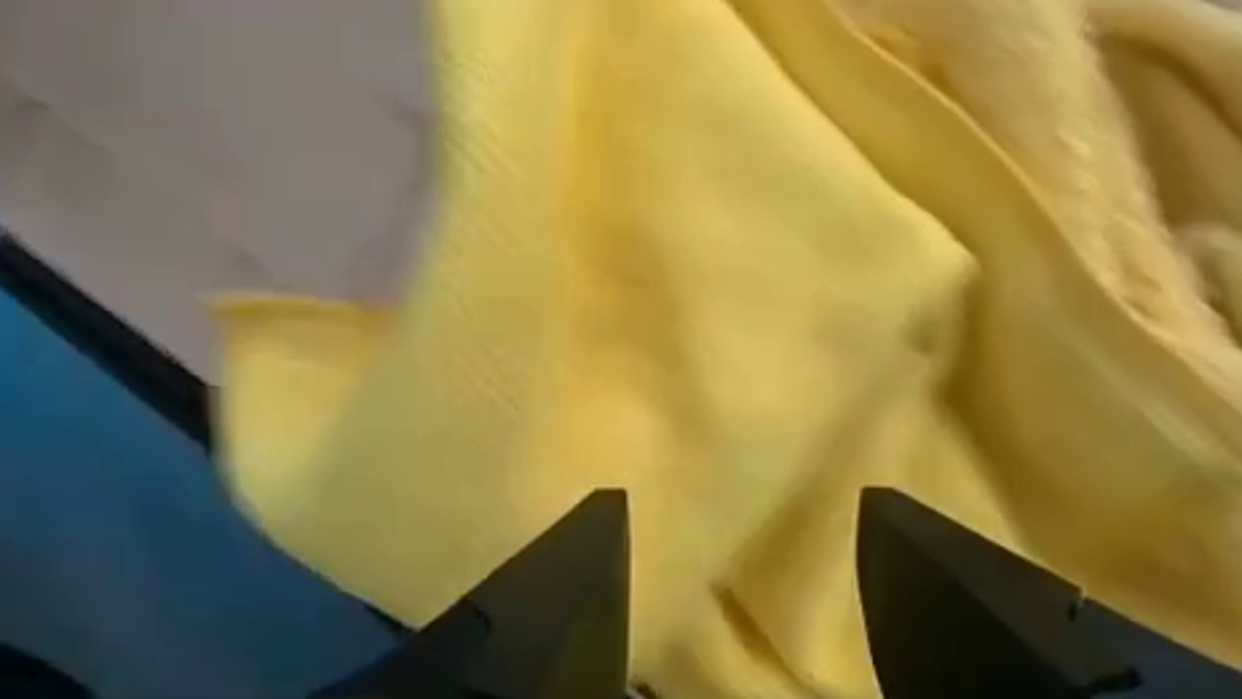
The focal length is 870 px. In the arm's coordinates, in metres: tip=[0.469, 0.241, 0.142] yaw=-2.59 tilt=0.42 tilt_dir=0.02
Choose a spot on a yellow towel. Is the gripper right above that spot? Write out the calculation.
Yellow towel: at (686, 352)
Where the gripper would land: (826, 447)
Offset right in the image ≈ -0.025 m
Offset up in the image ≈ 0.015 m
Image right, in the arm's axes = (cos(yaw), sin(yaw)) = (cos(-2.59), sin(-2.59)) = (-0.852, -0.524)
Image up, in the arm's axes = (-sin(yaw), cos(yaw)) = (0.524, -0.852)
Move = offset right * image right + offset up * image up = -0.025 * (-0.852, -0.524) + 0.015 * (0.524, -0.852) = (0.029, 0.000) m
Goal = tip + move = (0.469, 0.241) + (0.029, 0.000) = (0.498, 0.241) m
Distance to move = sqrt(0.029^2 + 0.000^2) = 0.029 m
Lined up (within 0.02 m)? 0.029 >= 0.02, so no
